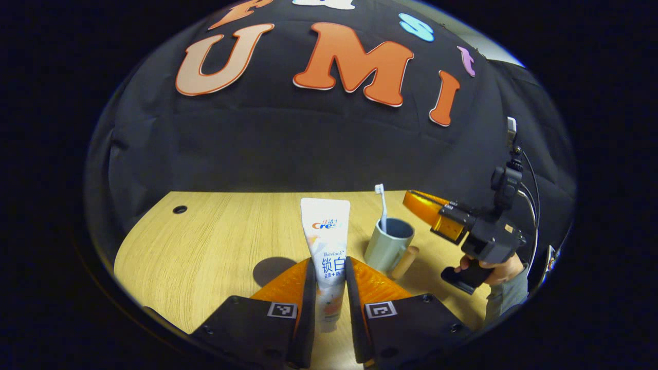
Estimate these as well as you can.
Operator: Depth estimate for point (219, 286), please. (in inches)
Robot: Estimated at 8.3 inches.
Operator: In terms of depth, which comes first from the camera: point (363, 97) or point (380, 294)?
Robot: Point (380, 294) is the nearer one.
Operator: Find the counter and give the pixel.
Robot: (206, 242)
